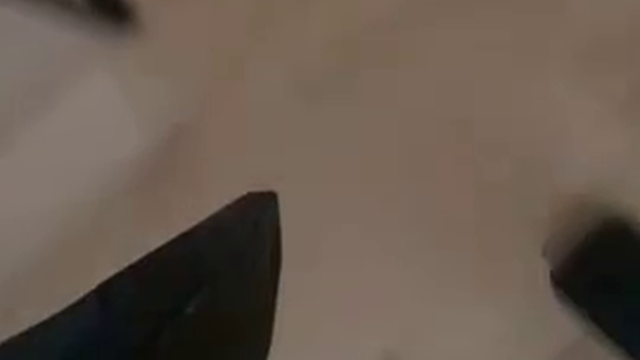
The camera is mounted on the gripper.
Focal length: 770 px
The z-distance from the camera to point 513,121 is 30 centimetres.
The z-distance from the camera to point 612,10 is 29 centimetres.
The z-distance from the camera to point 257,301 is 10 centimetres.
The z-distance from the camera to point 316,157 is 32 centimetres.
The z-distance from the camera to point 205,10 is 33 centimetres.
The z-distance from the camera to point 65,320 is 7 centimetres.
